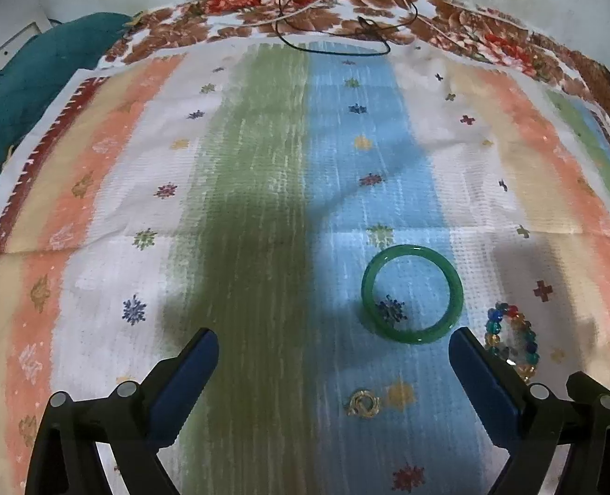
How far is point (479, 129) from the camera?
0.921ft

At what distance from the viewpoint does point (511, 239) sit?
20.5 centimetres

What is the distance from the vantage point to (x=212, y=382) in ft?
0.53

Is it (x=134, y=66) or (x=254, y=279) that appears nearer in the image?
(x=254, y=279)

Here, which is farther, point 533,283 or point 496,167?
point 496,167

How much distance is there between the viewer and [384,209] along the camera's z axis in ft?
0.73

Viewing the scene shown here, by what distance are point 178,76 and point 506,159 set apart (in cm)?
46.9

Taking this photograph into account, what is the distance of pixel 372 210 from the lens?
22.4 cm

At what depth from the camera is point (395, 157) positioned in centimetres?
25.5

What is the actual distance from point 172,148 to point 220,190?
0.09 metres

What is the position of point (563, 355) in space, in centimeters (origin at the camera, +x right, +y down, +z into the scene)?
(21.0, 9.0, 15.0)

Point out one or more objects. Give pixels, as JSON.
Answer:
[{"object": "green bangle", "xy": [412, 294]}, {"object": "small gold ring", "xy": [364, 403]}, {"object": "teal cushion", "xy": [25, 99]}]

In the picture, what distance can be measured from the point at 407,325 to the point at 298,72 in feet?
1.13

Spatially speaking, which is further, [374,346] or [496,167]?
[496,167]

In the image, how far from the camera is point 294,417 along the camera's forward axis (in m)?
0.15

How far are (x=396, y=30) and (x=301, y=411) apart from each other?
0.64 metres

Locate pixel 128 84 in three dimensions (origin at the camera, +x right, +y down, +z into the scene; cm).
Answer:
(-30.9, -27.5, 36.3)

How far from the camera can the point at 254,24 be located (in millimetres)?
445
